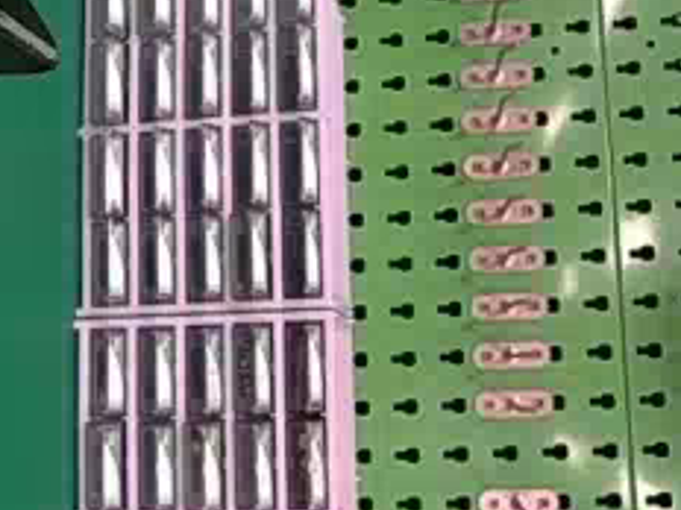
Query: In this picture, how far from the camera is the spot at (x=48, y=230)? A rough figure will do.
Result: about 52 cm
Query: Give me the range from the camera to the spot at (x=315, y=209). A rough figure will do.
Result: about 53 cm
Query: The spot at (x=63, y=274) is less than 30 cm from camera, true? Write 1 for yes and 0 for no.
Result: 0
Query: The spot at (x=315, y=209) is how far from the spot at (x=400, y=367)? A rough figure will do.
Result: about 21 cm
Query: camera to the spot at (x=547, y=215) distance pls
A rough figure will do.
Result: about 67 cm
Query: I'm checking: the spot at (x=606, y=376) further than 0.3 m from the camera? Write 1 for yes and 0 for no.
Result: 1
